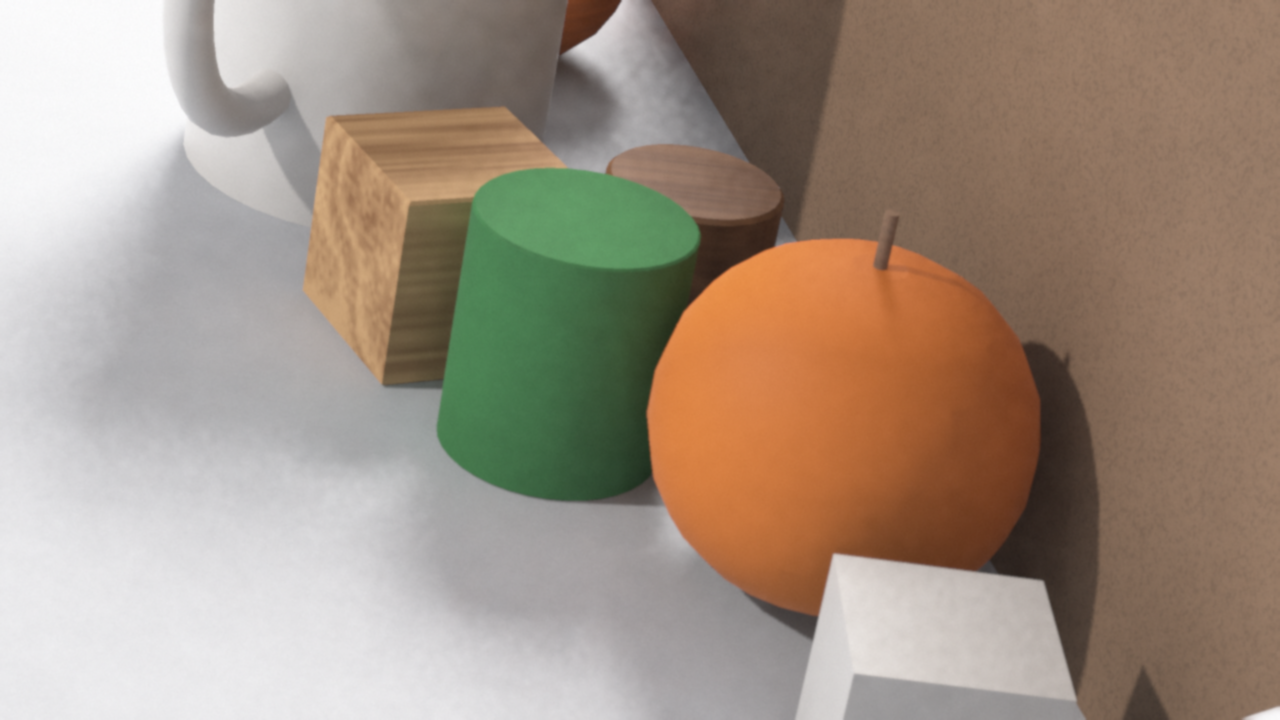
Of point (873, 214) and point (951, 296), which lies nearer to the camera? point (951, 296)
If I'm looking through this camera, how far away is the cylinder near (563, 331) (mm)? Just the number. 553
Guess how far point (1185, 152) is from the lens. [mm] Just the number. 506
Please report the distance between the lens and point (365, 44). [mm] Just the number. 632
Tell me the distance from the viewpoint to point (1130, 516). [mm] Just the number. 521
